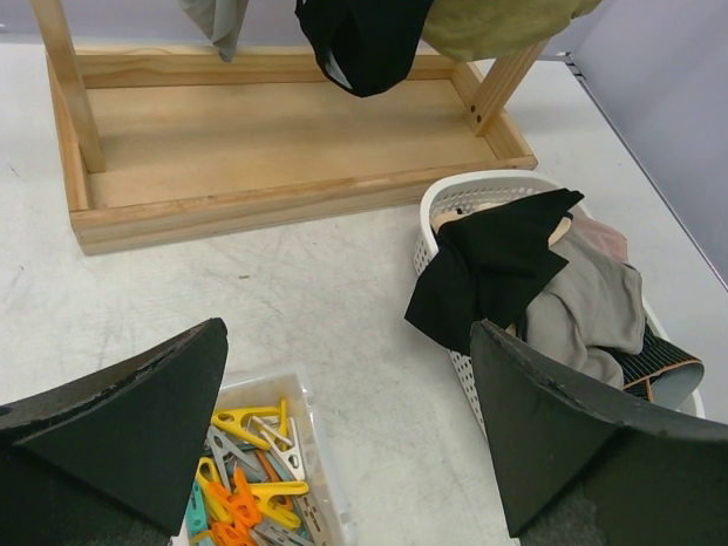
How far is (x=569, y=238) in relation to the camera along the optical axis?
0.497m

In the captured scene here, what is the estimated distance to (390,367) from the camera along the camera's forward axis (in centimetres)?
48.5

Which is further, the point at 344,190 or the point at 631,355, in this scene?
the point at 344,190

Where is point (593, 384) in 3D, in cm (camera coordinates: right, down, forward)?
(4.6, 2.2, 9.1)

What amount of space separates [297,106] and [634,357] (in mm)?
501

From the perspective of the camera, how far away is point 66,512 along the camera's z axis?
0.071m

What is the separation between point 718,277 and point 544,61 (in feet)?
1.612

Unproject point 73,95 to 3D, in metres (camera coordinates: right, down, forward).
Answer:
(-0.255, -0.156, 0.402)

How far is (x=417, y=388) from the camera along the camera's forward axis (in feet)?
1.581

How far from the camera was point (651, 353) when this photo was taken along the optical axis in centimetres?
44.1

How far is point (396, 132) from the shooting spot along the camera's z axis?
65.2 centimetres

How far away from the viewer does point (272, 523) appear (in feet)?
1.194

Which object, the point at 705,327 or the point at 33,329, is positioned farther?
the point at 705,327

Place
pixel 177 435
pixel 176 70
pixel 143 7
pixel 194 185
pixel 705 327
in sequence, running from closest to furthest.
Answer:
1. pixel 177 435
2. pixel 194 185
3. pixel 176 70
4. pixel 143 7
5. pixel 705 327

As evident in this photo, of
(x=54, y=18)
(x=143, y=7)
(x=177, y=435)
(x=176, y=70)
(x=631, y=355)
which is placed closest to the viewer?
(x=177, y=435)

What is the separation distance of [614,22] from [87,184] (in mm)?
945

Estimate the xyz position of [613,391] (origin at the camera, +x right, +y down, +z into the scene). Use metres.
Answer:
(0.048, 0.023, 0.088)

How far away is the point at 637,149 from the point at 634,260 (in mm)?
311

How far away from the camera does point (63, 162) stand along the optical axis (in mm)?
429

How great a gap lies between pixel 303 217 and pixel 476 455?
31.8 centimetres

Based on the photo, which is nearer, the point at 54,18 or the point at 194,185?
the point at 54,18

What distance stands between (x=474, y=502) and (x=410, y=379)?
13.2 centimetres

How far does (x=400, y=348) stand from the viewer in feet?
1.633
